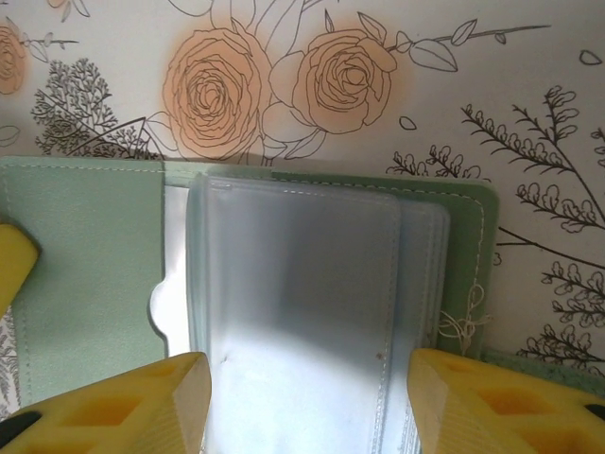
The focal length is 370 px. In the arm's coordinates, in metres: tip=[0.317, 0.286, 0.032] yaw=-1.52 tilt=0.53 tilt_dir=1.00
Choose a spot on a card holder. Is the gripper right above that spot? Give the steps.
Card holder: pixel (314, 279)
Spot straight below the gripper: (324, 350)
Gap right in the image ≈ -0.003 m
Gap up in the image ≈ 0.021 m
Image right, in the arm's axes = (cos(yaw), sin(yaw)) = (cos(-1.52), sin(-1.52)) = (0.051, -0.999)
Image up, in the arm's axes = (-sin(yaw), cos(yaw)) = (0.999, 0.051)
Move = gap right × image right + gap up × image up = -0.003 × (0.051, -0.999) + 0.021 × (0.999, 0.051) = (0.021, 0.004) m
New position = tip + move = (0.317, 0.286) + (0.021, 0.004) = (0.338, 0.290) m
Distance to move = √(0.021² + 0.004²) = 0.021 m
Lined up (within 0.02 m)? 0.021 ≥ 0.02, so no
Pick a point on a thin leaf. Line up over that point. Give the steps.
Thin leaf: pixel (460, 35)
Spot straight below the gripper: (324, 350)
Gap right in the image ≈ 0.031 m
Gap up in the image ≈ 0.080 m
Image right, in the arm's axes = (cos(yaw), sin(yaw)) = (cos(-1.52), sin(-1.52)) = (0.051, -0.999)
Image up, in the arm's axes = (-sin(yaw), cos(yaw)) = (0.999, 0.051)
Move = gap right × image right + gap up × image up = 0.031 × (0.051, -0.999) + 0.080 × (0.999, 0.051) = (0.082, -0.027) m
New position = tip + move = (0.317, 0.286) + (0.082, -0.027) = (0.399, 0.259) m
Distance to move = √(0.082² + (-0.027)²) = 0.086 m
Lined up already (within 0.02 m)? 0.086 ≥ 0.02, so no
